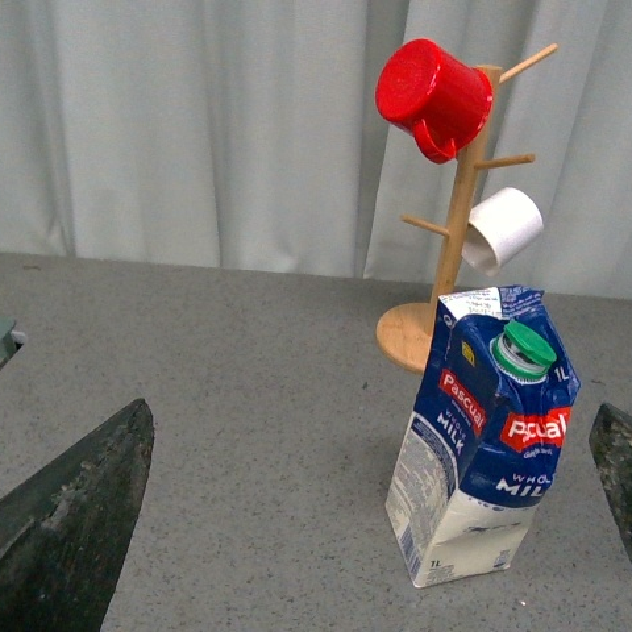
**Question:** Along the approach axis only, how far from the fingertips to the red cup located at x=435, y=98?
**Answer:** approx. 13.8in

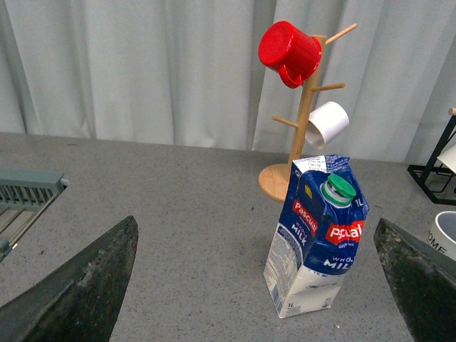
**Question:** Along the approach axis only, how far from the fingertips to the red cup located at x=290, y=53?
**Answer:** approx. 13.7in

